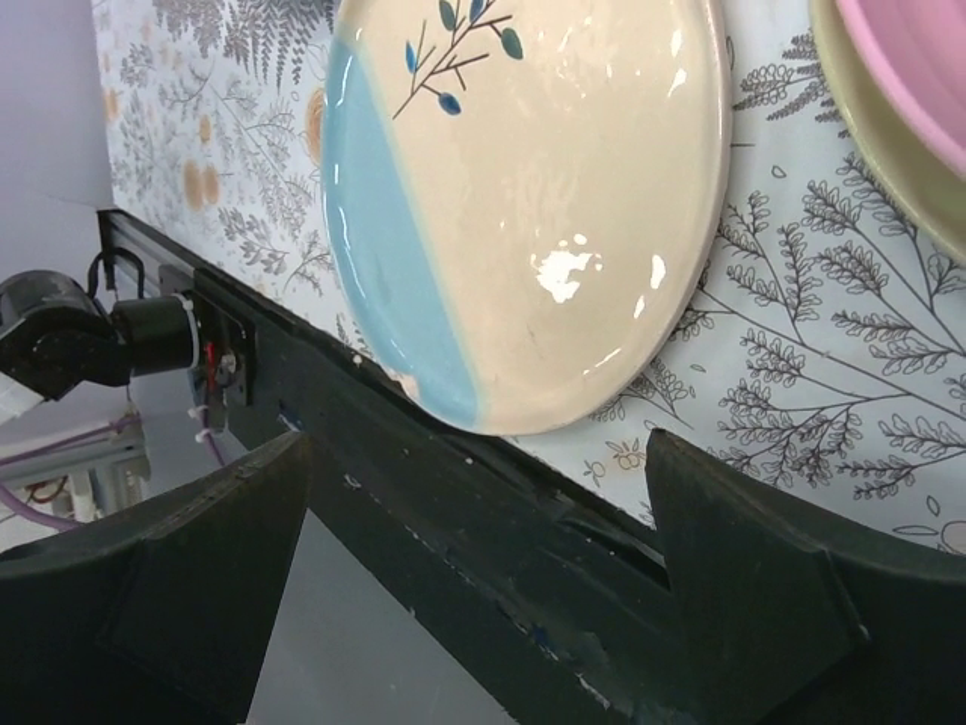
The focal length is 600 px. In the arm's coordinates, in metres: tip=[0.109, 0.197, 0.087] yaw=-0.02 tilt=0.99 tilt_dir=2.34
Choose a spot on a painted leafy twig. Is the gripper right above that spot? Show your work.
Painted leafy twig: pixel (461, 23)
Spot straight below the gripper: (622, 397)
Error right in the image ≈ -0.081 m
Error up in the image ≈ 0.126 m
Image right, in the arm's axes = (cos(yaw), sin(yaw)) = (cos(-0.02), sin(-0.02)) = (1.000, -0.020)
Image up, in the arm's axes = (-sin(yaw), cos(yaw)) = (0.020, 1.000)
Move = error right * image right + error up * image up = -0.081 * (1.000, -0.020) + 0.126 * (0.020, 1.000) = (-0.078, 0.128) m
Target = tip + move = (0.109, 0.197) + (-0.078, 0.128) = (0.031, 0.325) m
Length of the move = sqrt((-0.078)^2 + 0.128^2) = 0.150 m
Lined up (within 0.02 m)? 0.150 >= 0.02, so no
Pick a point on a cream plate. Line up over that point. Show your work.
Cream plate: pixel (524, 174)
Spot straight below the gripper: (622, 397)
Error right in the image ≈ -0.050 m
Error up in the image ≈ 0.071 m
Image right, in the arm's axes = (cos(yaw), sin(yaw)) = (cos(-0.02), sin(-0.02)) = (1.000, -0.020)
Image up, in the arm's axes = (-sin(yaw), cos(yaw)) = (0.020, 1.000)
Move = error right * image right + error up * image up = -0.050 * (1.000, -0.020) + 0.071 * (0.020, 1.000) = (-0.049, 0.072) m
Target = tip + move = (0.109, 0.197) + (-0.049, 0.072) = (0.060, 0.269) m
Length of the move = sqrt((-0.049)^2 + 0.072^2) = 0.087 m
Lined up before the move (within 0.02 m)? 0.087 >= 0.02, so no
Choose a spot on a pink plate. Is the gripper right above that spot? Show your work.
Pink plate: pixel (910, 41)
Spot straight below the gripper: (622, 397)
Error right in the image ≈ 0.069 m
Error up in the image ≈ 0.088 m
Image right, in the arm's axes = (cos(yaw), sin(yaw)) = (cos(-0.02), sin(-0.02)) = (1.000, -0.020)
Image up, in the arm's axes = (-sin(yaw), cos(yaw)) = (0.020, 1.000)
Move = error right * image right + error up * image up = 0.069 * (1.000, -0.020) + 0.088 * (0.020, 1.000) = (0.071, 0.087) m
Target = tip + move = (0.109, 0.197) + (0.071, 0.087) = (0.180, 0.284) m
Length of the move = sqrt(0.071^2 + 0.087^2) = 0.112 m
Lined up (within 0.02 m)? 0.112 >= 0.02, so no
